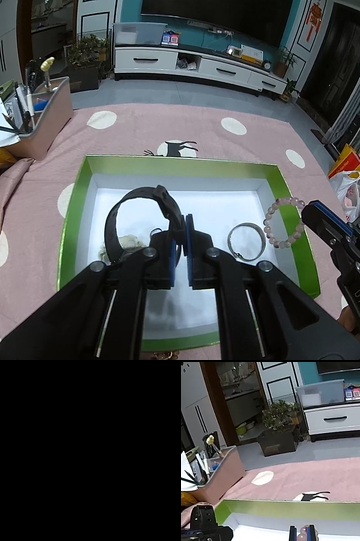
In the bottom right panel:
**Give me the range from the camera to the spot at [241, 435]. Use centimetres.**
It's roughly 332.8 cm from the lens.

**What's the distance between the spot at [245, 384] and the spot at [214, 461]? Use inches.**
Somewhere around 153.4 in.

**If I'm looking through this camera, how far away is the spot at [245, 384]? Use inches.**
158.9 in or so.

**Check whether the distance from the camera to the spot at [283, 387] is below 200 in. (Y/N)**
Y

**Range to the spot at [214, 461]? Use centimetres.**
I'd say 55.1 cm.

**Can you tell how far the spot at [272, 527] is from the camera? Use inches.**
Roughly 11.8 in.

